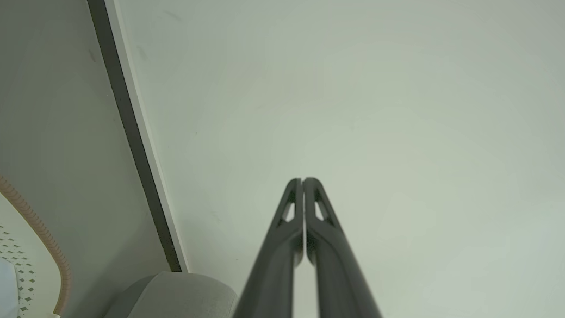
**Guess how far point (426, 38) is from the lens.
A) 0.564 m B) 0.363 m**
A

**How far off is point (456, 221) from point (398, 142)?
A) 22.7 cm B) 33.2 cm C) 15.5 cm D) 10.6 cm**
B

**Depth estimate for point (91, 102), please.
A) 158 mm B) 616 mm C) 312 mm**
B

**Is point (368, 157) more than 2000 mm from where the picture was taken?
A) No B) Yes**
A

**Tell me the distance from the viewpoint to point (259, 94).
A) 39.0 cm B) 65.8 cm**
B

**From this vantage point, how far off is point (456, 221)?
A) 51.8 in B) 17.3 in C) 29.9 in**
C

